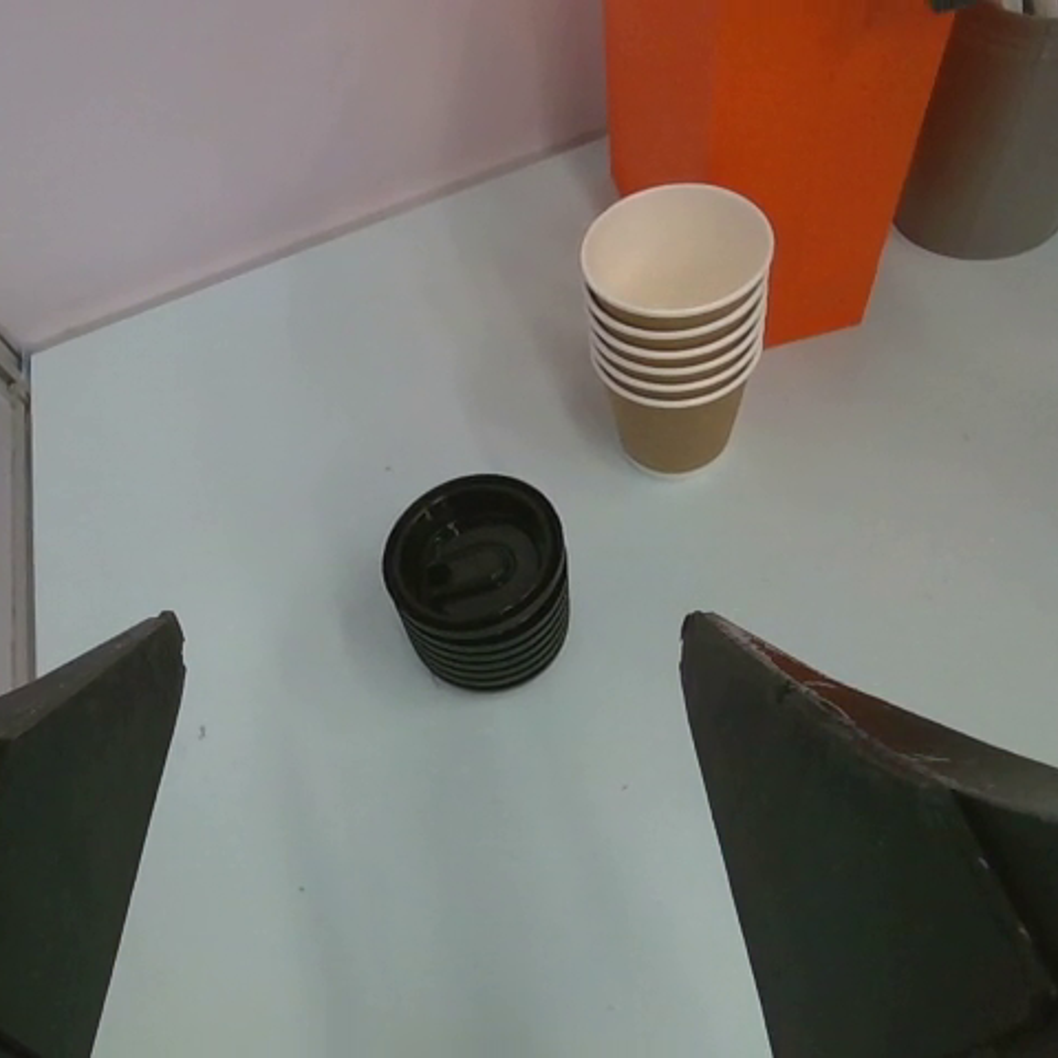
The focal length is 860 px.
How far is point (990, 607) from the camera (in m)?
0.438
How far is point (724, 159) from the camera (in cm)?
42.8
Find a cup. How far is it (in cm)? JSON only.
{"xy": [677, 254], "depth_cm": 44.3}
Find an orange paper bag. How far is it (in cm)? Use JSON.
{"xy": [790, 104], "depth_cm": 40.6}
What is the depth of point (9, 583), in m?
0.622
